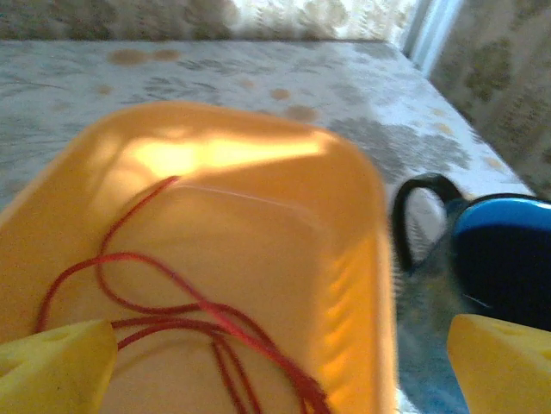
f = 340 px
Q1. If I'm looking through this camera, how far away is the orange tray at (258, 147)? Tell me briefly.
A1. Looking through the camera, the orange tray at (258, 147) is about 210 mm away.

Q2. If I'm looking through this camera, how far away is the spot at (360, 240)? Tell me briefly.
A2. Looking through the camera, the spot at (360, 240) is about 173 mm away.

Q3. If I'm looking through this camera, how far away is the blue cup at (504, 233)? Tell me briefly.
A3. Looking through the camera, the blue cup at (504, 233) is about 159 mm away.

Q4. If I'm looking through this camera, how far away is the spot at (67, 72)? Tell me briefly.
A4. Looking through the camera, the spot at (67, 72) is about 331 mm away.

